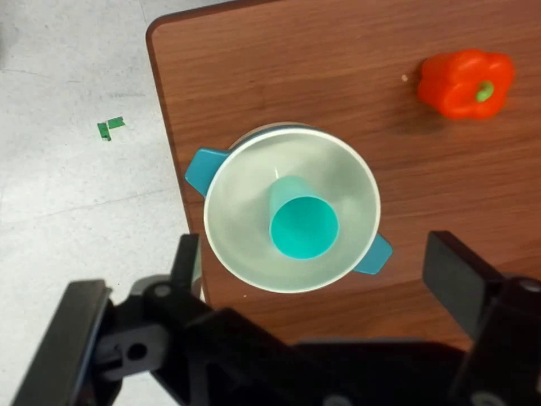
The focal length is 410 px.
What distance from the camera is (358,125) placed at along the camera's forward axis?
0.338 m

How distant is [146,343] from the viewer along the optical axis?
11.1cm

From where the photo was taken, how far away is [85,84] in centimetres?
101.3

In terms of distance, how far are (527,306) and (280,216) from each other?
0.632 feet

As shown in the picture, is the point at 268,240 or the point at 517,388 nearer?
the point at 517,388

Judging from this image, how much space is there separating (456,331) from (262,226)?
0.218 meters

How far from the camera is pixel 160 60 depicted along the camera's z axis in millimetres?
314

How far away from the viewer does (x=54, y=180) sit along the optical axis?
1.084 metres

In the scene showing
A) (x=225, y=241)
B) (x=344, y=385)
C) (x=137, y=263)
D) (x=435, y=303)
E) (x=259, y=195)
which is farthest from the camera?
(x=137, y=263)

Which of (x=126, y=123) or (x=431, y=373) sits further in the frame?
(x=126, y=123)

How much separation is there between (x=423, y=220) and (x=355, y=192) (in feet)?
0.272

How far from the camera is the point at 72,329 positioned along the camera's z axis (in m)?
0.094

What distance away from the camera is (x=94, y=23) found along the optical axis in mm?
972

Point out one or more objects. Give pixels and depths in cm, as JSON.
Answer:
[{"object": "pot", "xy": [238, 225], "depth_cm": 34.7}, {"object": "cup", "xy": [305, 225], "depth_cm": 29.5}]

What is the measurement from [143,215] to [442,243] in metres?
1.059

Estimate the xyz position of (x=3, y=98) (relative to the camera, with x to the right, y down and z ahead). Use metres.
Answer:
(-0.683, -0.266, 1.010)

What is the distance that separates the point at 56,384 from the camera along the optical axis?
3.08 inches

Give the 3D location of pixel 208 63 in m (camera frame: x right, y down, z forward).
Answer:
(-0.048, -0.108, 0.317)
